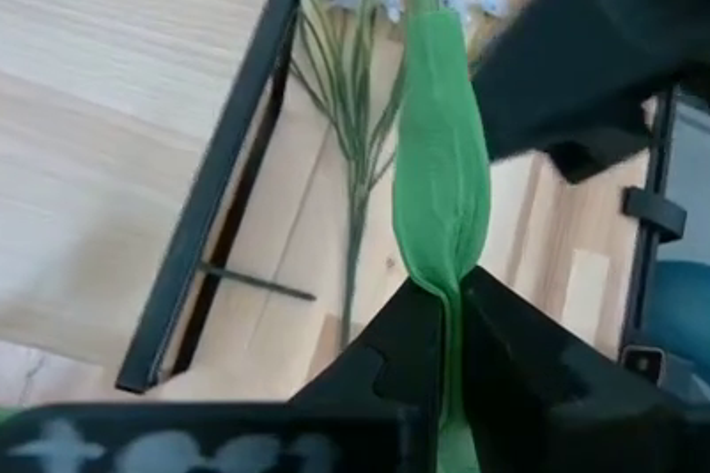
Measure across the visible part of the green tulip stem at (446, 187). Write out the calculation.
Physical size ≈ 1.6 cm
Edges: (393, 187), (489, 187)
Size in pixels = 489 − 393 = 96 px
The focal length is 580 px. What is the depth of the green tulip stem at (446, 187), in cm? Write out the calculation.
Distance from the camera = focal length × physical size / size in pixels = 580 × 1.6 / 96 = 9.7 cm
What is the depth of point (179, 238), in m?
0.224
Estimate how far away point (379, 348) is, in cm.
7.1
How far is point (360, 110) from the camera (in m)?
0.451
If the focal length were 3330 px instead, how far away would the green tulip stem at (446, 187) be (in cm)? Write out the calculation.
Distance from the camera = focal length × physical size / size in pixels = 3330 × 1.6 / 96 = 55.5 cm
